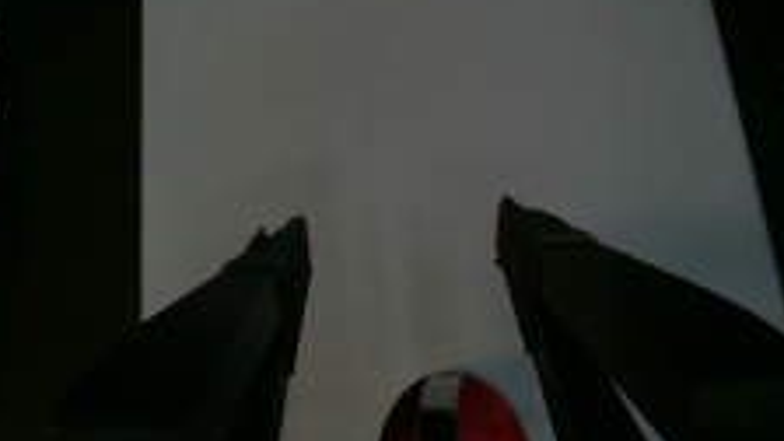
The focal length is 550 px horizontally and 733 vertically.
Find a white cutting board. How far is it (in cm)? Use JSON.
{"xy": [386, 19], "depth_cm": 24.8}
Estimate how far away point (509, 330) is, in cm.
20.9
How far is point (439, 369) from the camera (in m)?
0.21
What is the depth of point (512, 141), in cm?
22.3
